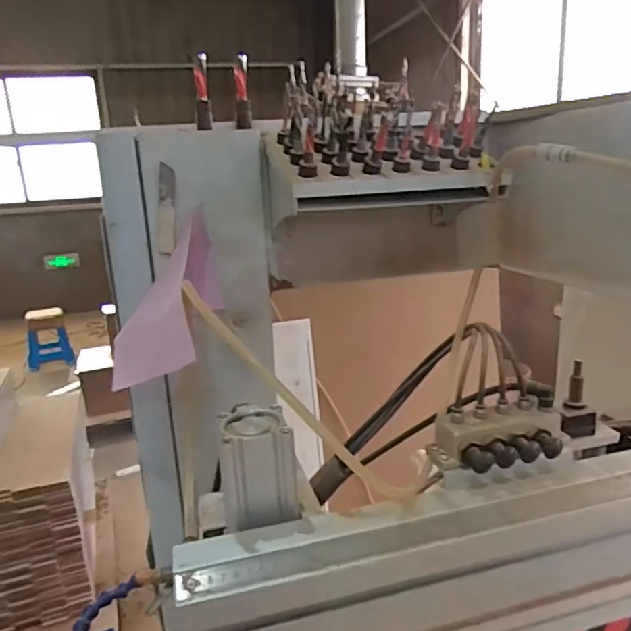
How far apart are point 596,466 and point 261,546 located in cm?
33.3

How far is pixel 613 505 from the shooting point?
0.502 metres

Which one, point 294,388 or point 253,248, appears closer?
point 253,248

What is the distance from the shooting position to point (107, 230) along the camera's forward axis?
2.043 feet

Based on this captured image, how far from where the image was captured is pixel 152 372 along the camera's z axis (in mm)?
591

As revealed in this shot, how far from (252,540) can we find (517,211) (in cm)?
53.2

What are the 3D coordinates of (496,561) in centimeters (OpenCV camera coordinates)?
(16.0, 21.8, 47.7)

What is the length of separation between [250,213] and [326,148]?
131 millimetres

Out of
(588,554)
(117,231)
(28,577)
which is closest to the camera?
(588,554)

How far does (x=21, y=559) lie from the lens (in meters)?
1.644

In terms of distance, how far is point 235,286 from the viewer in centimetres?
67.3

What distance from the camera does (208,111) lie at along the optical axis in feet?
2.199

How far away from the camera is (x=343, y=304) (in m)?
1.762

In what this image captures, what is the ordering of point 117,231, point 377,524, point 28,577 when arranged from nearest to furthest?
1. point 377,524
2. point 117,231
3. point 28,577

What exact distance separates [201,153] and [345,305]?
1178 millimetres

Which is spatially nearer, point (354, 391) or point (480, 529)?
point (480, 529)

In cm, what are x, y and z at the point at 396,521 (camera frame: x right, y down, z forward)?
(6.9, 17.3, 45.5)

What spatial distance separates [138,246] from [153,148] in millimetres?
113

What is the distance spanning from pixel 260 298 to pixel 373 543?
34.3 centimetres

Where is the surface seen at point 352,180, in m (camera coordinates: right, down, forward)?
(0.039, -0.140, 0.562)

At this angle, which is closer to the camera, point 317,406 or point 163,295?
point 163,295

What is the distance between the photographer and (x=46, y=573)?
1.674 metres

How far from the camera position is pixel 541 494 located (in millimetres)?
484
